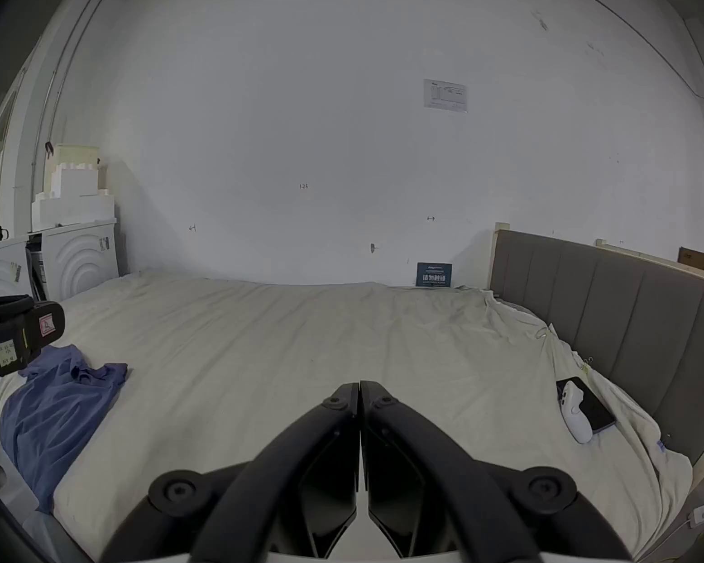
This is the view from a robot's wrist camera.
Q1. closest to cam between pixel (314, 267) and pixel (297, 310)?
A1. Pixel (297, 310).

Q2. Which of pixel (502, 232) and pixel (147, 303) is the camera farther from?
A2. Pixel (502, 232).

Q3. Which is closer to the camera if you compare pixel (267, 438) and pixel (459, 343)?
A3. Pixel (267, 438).

